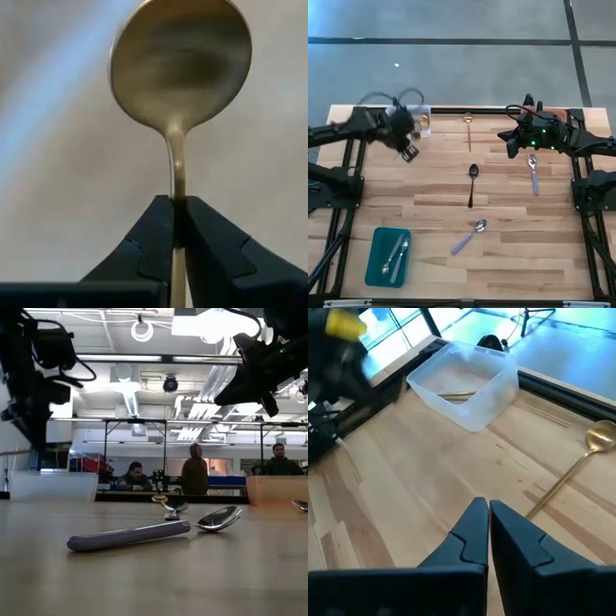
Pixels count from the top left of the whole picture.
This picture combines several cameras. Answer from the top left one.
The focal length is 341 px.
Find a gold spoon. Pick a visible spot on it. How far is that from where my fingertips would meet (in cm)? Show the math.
Where the fingertips would meet: at (177, 213), depth ≈ 11.0 cm
Gold spoon: at (180, 62), depth ≈ 9.9 cm
Forward = object depth − fingertip depth = 9.9 − 11.0 = -1.1 cm
Right of the fingertips ≈ 0.0 cm
Down from the fingertips ≈ -4.6 cm
Distance = √(forward² + right² + down²) = √((-1.1)² + 0.0² + (-4.6)²) = 4.7 cm
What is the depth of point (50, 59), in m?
0.208
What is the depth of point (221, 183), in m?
0.207
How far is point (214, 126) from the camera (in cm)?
20.7
